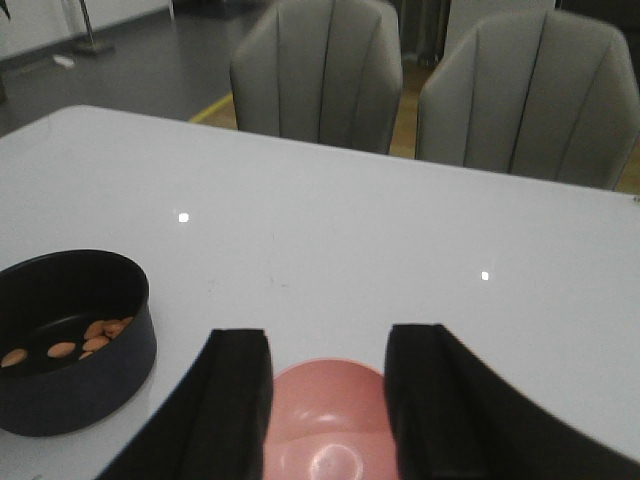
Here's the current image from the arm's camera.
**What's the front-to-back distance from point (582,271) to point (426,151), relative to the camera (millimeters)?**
573 mm.

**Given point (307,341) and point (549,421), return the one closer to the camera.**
Point (549,421).

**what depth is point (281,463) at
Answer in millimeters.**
403 mm.

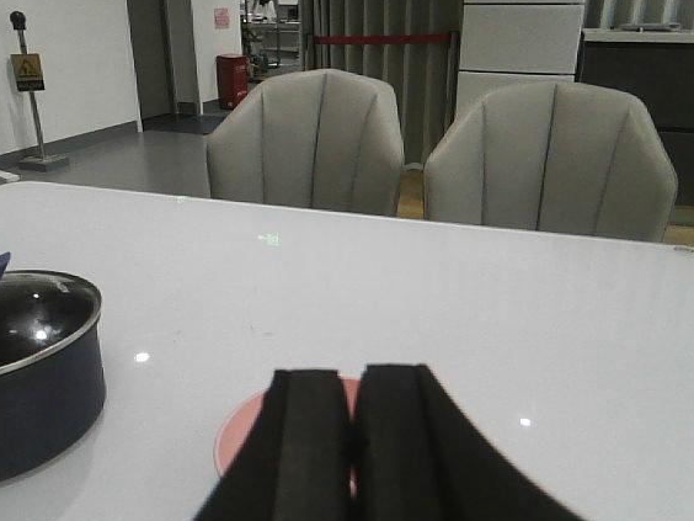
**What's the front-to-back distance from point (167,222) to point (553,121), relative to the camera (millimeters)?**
352 mm.

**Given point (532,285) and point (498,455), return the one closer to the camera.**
Point (498,455).

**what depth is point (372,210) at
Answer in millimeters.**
1354 mm.

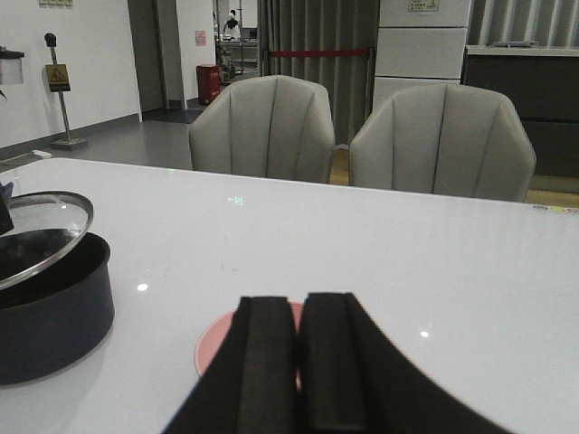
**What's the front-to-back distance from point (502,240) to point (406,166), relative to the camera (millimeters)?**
597 mm.

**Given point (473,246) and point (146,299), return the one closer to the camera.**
Point (146,299).

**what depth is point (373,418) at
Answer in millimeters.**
72 mm.

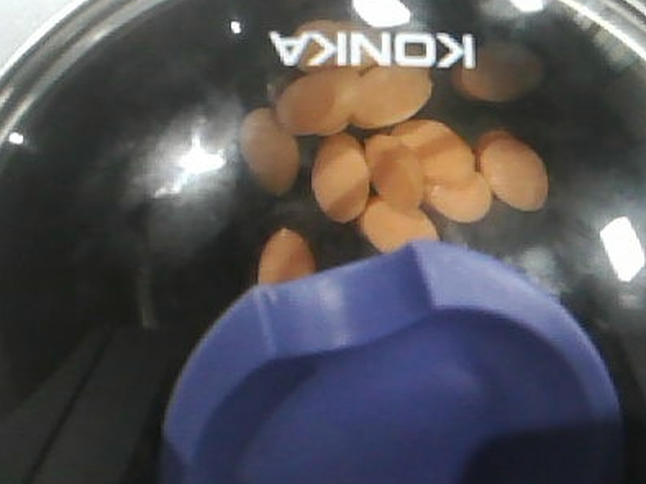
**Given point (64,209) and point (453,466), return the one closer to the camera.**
Point (453,466).

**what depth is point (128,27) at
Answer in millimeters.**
161 mm.

